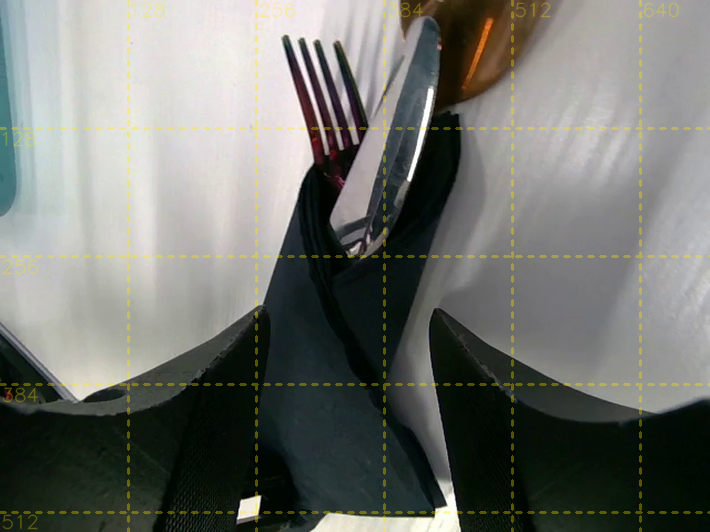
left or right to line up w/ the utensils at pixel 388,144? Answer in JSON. {"result": "right"}
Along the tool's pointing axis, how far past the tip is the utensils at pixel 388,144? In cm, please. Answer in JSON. {"result_cm": 2.3}
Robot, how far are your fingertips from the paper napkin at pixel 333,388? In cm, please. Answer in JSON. {"result_cm": 3.6}
